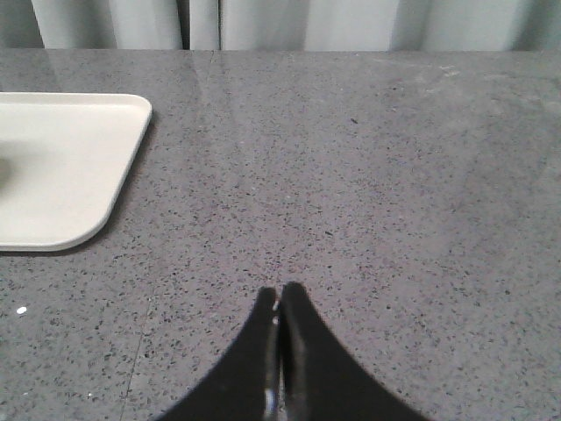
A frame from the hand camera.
Query: quick check: the spot at (270, 192) or the spot at (117, 324) closer to cam?
Result: The spot at (117, 324)
Query: Less than 500 millimetres between the lens and the spot at (195, 229)? (Y/N)
Result: Y
Query: please estimate depth for the spot at (252, 275)
[mm] Roughly is fine. Say it as you would aloud.
Result: Two hundred ninety-six millimetres
Query: The spot at (195, 208) is how far from the spot at (270, 192) (mm)? Roughly is fine. Say it as you would aloud.
Result: Sixty-three millimetres
Query: Distance from camera to the spot at (246, 288): does it exceed 100 millimetres? (Y/N)
Result: Y
Query: Give me the depth of the spot at (443, 268). [mm] Roughly is fine. Say it as you would aloud.
Result: Three hundred two millimetres
Query: In this image, is the spot at (195, 208) over 600 millimetres away from the camera? (Y/N)
Result: N
